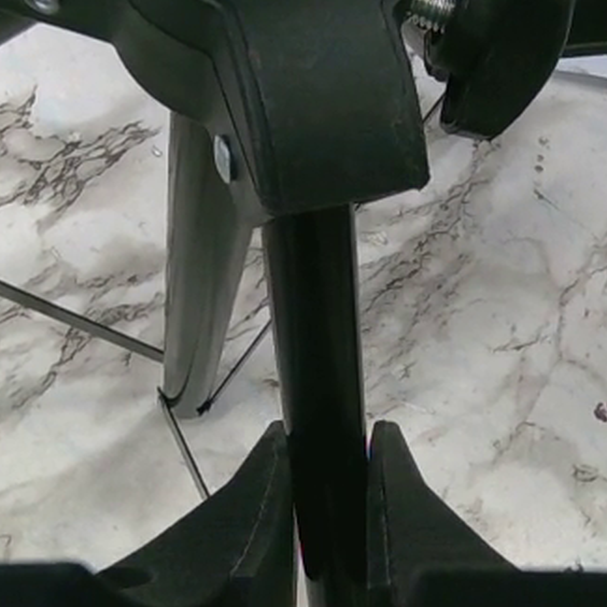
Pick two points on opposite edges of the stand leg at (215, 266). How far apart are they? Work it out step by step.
True span ≈ 1.9 cm
Edges: (166, 265), (243, 268)
Span in the image = √((243 - 166)² + (268 - 265)²) = 77 px
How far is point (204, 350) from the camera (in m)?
0.225
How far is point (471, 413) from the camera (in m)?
0.346
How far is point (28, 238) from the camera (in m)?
0.316
